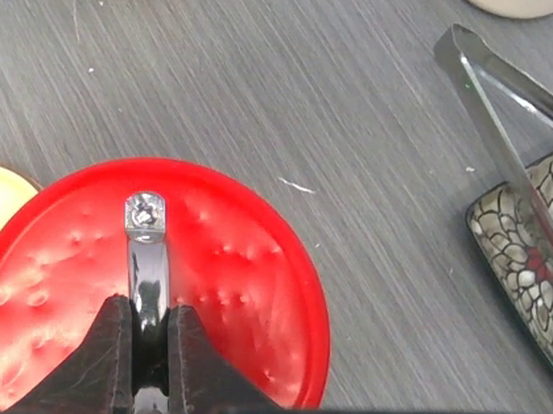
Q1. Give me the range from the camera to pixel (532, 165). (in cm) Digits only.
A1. 40

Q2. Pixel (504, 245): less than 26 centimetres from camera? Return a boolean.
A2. False

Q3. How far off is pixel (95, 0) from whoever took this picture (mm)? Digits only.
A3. 403

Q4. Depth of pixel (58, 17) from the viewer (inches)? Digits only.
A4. 15

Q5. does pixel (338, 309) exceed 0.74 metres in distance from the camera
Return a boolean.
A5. False

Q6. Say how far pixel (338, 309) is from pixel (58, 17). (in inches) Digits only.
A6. 11

